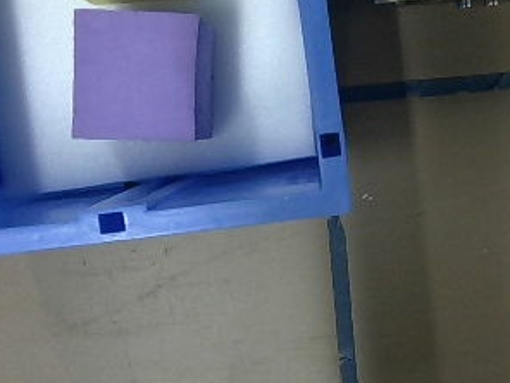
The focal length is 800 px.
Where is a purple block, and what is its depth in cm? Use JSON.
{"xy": [140, 62], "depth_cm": 37.3}
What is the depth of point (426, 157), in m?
0.469
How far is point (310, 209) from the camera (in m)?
0.332
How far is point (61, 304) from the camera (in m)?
0.476
